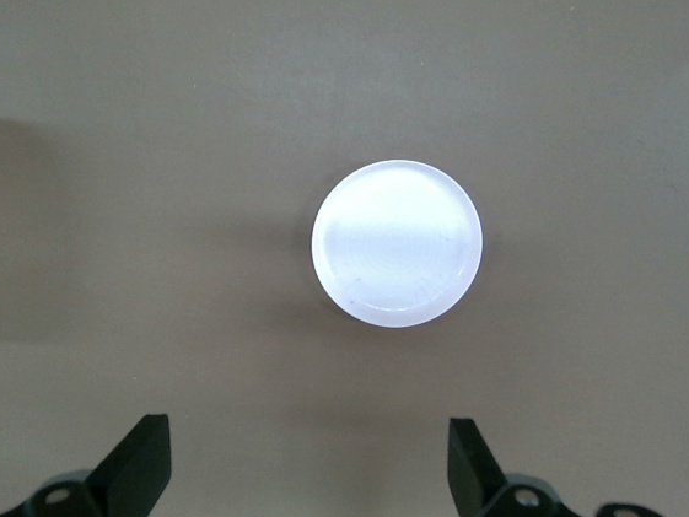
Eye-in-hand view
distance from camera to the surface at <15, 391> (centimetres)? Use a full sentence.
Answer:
In camera coordinates, the surface at <15, 391> has a depth of 57.8 cm.
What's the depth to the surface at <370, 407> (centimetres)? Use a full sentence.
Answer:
Relative to the camera, the surface at <370, 407> sits at a depth of 57.3 cm.
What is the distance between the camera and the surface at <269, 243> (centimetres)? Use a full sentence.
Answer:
The depth at the surface at <269, 243> is 53.5 cm.
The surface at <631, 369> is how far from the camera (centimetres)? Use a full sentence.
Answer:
The depth of the surface at <631, 369> is 55.7 cm.
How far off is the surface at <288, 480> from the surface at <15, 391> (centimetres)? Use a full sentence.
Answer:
Measured point to point, the surface at <15, 391> and the surface at <288, 480> are 35.3 cm apart.
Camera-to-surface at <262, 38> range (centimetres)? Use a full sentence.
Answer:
The surface at <262, 38> appears at a camera distance of 48.9 cm.
